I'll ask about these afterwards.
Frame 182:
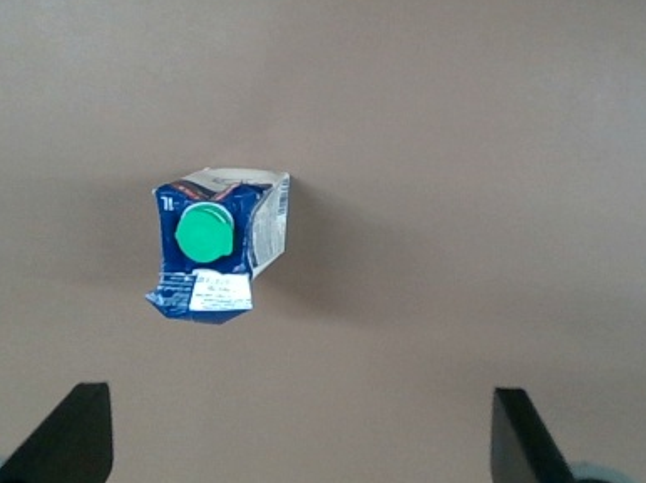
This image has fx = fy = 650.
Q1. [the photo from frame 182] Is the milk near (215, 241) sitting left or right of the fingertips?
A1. left

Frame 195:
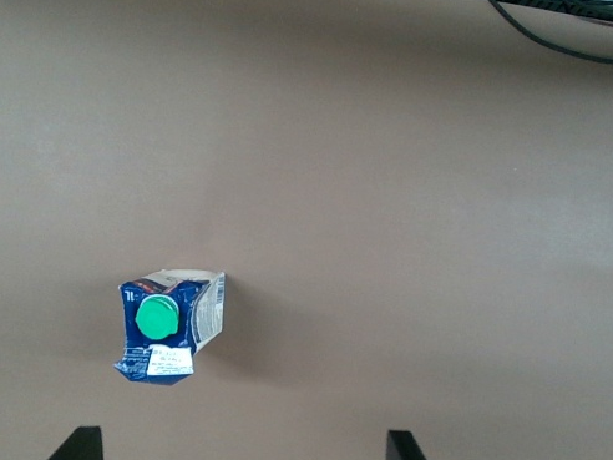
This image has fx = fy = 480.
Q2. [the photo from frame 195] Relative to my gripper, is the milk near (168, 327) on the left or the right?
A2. left

